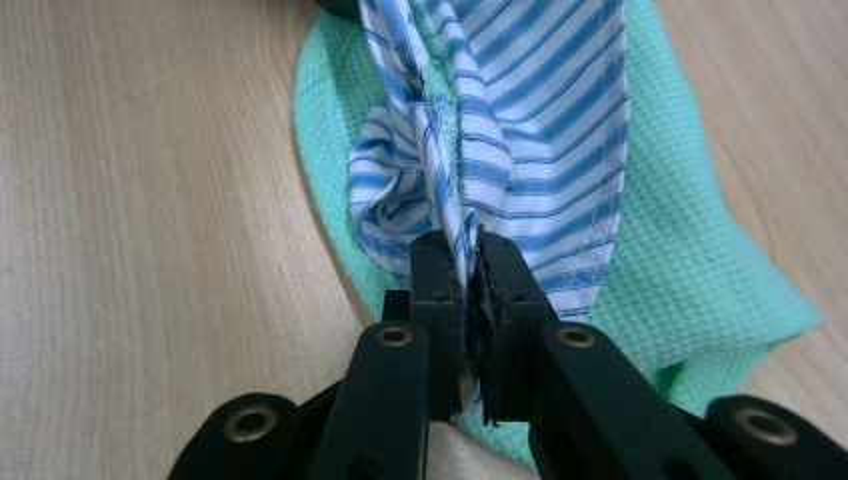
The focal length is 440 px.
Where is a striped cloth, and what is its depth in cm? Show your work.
Position in the image: (491, 147)
Opposite edges: (349, 160), (623, 160)
Size in the image = 623 − 349 = 274 px
Real size ≈ 6.7 cm
Depth = focal length × real size ÷ size in the image = 440 × 6.7 ÷ 274 = 10.8 cm
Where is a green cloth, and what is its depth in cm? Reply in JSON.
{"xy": [699, 305], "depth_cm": 12.0}
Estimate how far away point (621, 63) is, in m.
0.105
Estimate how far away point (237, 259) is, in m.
0.111
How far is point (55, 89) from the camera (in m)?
0.115
